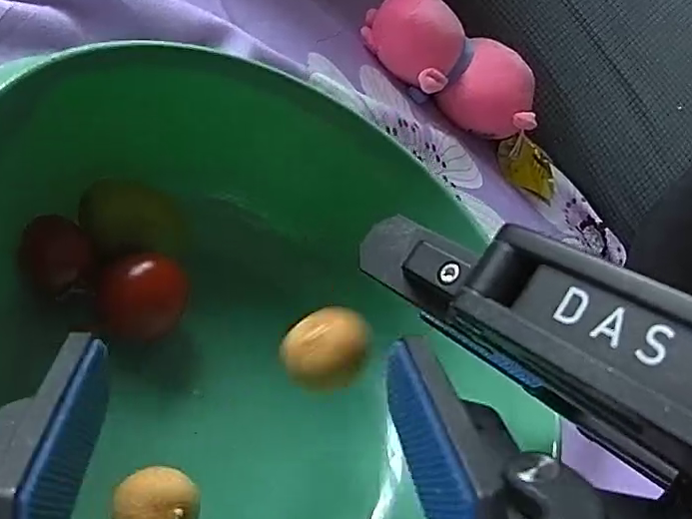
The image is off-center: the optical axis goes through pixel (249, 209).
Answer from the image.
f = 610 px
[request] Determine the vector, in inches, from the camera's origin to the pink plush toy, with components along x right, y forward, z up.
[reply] 6.8, 20.5, 4.2
